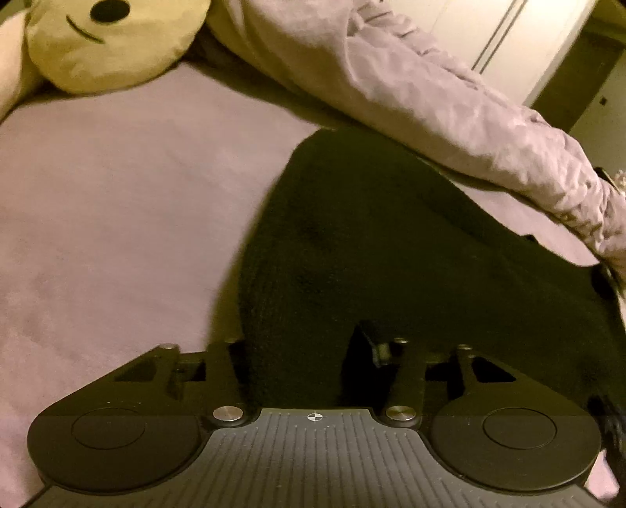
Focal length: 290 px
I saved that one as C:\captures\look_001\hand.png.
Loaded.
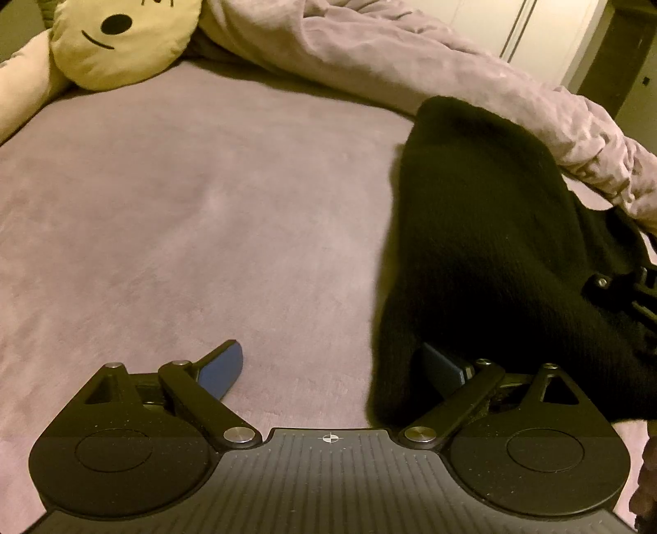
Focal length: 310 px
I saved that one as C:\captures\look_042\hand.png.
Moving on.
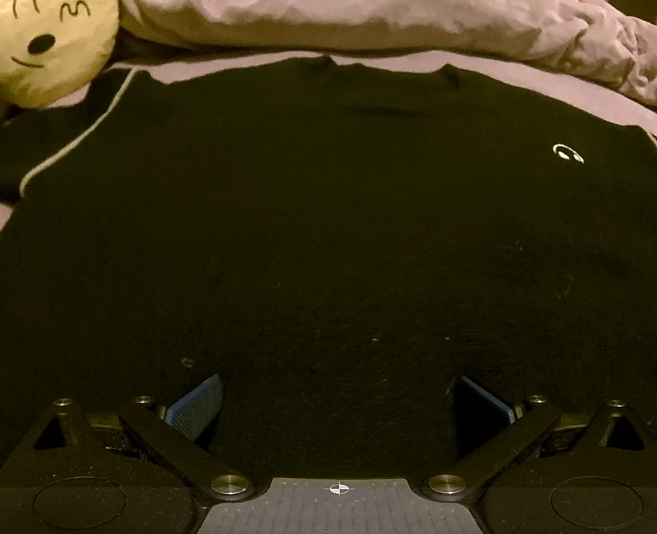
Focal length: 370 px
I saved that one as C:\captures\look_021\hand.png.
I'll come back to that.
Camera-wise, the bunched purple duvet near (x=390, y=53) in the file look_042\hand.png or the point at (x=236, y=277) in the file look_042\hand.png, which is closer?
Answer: the point at (x=236, y=277) in the file look_042\hand.png
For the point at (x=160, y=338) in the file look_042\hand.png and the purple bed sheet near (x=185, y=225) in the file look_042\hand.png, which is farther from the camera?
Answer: the purple bed sheet near (x=185, y=225) in the file look_042\hand.png
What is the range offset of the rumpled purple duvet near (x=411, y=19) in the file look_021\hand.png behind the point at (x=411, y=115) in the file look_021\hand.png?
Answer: ~122 millimeters
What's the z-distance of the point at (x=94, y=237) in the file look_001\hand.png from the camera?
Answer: ~147 millimeters
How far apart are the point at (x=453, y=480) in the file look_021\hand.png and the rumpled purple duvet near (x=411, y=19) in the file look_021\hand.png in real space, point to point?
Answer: ~526 millimeters
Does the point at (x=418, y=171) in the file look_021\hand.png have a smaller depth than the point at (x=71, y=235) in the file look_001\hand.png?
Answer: no
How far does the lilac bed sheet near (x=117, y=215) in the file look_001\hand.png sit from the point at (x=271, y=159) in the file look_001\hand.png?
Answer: ~139 millimeters
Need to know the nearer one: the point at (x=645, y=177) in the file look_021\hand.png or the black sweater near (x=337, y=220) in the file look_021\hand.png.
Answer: the black sweater near (x=337, y=220) in the file look_021\hand.png
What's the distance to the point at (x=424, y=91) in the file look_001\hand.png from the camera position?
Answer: ~301 millimeters
